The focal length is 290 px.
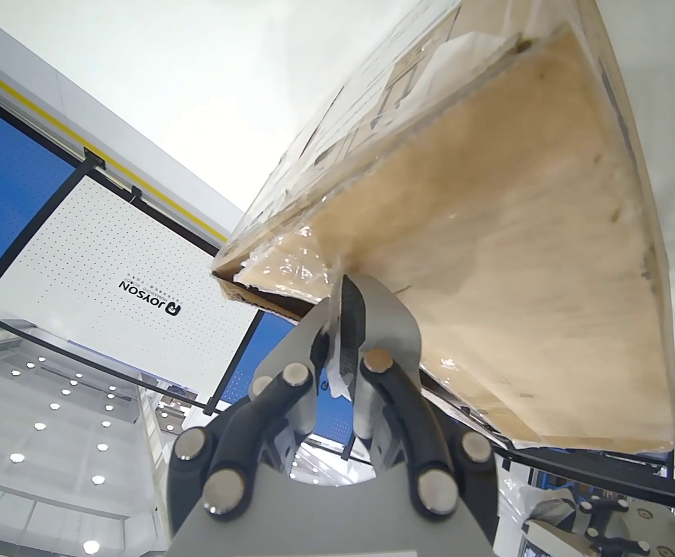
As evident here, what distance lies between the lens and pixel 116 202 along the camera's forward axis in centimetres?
184.0

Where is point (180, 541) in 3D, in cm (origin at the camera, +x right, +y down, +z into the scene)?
(-3.4, 5.7, 5.8)

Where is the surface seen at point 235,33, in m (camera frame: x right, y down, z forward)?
(-0.081, -0.190, 0.217)

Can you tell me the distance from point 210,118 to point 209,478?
0.339 metres

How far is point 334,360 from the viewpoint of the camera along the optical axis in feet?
0.358

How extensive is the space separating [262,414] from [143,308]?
7.137ft

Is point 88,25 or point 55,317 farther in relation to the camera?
point 55,317

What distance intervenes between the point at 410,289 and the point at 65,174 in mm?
2399

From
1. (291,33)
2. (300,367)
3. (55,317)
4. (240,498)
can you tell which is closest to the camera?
(240,498)

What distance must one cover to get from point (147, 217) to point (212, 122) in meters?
2.013

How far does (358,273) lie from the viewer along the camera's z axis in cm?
11.3

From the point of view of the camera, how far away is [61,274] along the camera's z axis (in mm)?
1628

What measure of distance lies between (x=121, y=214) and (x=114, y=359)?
91.9cm

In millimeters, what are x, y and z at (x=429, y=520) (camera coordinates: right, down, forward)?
(19, 52, 58)

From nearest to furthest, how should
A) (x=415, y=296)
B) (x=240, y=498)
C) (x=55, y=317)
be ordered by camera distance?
(x=240, y=498), (x=415, y=296), (x=55, y=317)

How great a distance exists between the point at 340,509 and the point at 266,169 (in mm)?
344

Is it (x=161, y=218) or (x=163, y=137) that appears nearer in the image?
(x=163, y=137)

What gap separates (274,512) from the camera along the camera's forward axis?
0.061m

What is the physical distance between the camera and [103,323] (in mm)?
1720

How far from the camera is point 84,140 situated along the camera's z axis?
5.343 feet

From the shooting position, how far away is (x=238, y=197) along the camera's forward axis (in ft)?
1.361

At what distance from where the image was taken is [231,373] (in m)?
2.118

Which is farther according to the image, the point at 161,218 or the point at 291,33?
the point at 161,218
